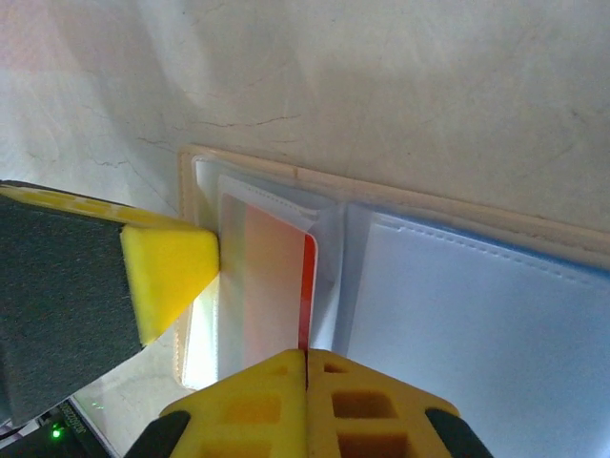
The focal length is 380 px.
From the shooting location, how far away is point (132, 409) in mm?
241

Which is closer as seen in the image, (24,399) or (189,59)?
(24,399)

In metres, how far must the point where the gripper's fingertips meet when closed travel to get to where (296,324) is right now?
0.023

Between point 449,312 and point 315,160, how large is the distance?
0.167 ft

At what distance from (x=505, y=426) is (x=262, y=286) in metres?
0.075

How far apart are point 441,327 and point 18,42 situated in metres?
0.274

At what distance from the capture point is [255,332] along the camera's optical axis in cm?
13.1

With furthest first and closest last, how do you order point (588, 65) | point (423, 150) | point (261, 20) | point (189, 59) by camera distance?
point (189, 59) → point (261, 20) → point (423, 150) → point (588, 65)

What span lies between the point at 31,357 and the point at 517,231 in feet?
0.376

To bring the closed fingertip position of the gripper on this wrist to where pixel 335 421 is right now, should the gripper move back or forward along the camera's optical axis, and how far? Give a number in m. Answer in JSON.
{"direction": "back", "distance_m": 0.033}

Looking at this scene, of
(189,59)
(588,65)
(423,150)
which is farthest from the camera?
(189,59)

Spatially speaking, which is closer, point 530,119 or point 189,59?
point 530,119

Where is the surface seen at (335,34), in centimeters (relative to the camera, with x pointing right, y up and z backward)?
(0.9, 4.7, -9.0)

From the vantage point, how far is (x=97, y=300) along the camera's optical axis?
0.318 ft

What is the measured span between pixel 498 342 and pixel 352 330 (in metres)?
0.037

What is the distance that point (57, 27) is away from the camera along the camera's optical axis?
183 millimetres

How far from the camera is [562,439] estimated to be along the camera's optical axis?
0.247 ft

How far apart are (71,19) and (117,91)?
48 millimetres

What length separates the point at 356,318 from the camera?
10.2cm

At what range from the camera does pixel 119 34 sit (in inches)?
5.87

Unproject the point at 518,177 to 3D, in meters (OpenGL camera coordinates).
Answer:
(0.042, 0.010, -0.072)

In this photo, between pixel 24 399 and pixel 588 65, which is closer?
pixel 588 65

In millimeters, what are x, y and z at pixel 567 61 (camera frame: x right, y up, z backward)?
(46, 29, -64)

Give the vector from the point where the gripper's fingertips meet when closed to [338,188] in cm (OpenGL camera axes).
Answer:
(0.9, 4.6, -0.6)

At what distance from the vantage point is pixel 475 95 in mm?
74

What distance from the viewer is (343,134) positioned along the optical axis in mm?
95

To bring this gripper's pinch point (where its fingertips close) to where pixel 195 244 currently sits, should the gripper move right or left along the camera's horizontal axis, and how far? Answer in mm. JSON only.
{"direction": "left", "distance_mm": 35}
